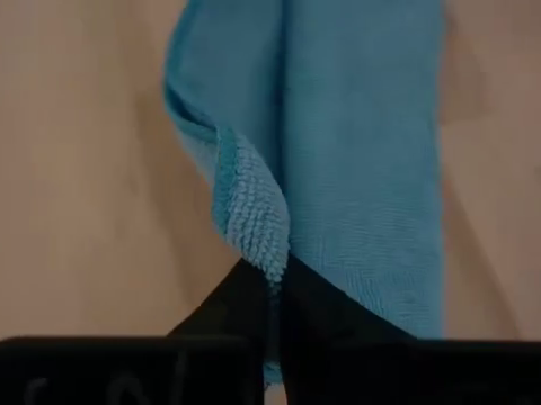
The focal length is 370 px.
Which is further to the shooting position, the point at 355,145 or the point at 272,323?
the point at 355,145

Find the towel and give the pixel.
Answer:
[254, 230]

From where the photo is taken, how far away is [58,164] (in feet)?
0.52

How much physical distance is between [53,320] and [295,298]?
0.12 m

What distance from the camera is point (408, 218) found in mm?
164

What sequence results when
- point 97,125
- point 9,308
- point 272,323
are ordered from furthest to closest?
1. point 97,125
2. point 9,308
3. point 272,323

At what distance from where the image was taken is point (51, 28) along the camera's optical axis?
18.2 cm

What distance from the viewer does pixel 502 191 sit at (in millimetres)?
184

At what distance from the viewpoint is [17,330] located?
136mm

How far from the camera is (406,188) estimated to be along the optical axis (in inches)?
6.61

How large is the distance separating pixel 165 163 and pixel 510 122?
17.5cm

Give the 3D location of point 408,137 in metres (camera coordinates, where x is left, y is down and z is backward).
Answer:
(-0.064, -0.030, -0.176)

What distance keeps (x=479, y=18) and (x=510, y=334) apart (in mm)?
169

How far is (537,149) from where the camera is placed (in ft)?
0.64

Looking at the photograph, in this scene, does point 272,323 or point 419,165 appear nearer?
point 272,323

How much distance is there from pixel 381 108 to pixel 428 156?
1.24 inches

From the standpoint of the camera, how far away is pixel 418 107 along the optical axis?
0.18 meters

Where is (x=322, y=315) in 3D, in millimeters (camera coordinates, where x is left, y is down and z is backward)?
(-9, 21, -67)
